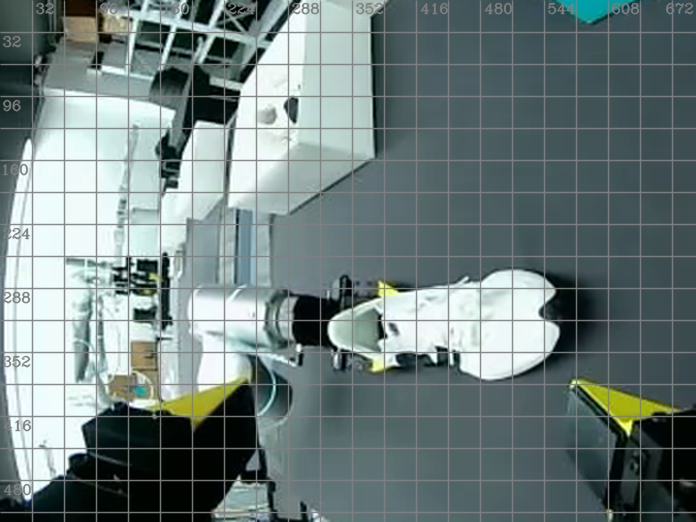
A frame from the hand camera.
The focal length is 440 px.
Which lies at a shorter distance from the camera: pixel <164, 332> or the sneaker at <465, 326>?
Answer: Pretty sure it's the sneaker at <465, 326>.
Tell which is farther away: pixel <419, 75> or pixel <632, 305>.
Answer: The more distant is pixel <419, 75>.
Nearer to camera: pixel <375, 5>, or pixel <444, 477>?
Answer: Should be pixel <444, 477>.
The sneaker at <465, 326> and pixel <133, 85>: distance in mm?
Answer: They're about 5328 mm apart.
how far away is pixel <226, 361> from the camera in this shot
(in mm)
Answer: Pixel <226, 361> sits about 644 mm away.
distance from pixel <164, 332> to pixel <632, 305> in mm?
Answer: It comes to 4263 mm.
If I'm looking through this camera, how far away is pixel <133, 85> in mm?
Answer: About 4467 mm.
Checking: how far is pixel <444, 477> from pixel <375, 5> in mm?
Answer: Somewhere around 2544 mm.
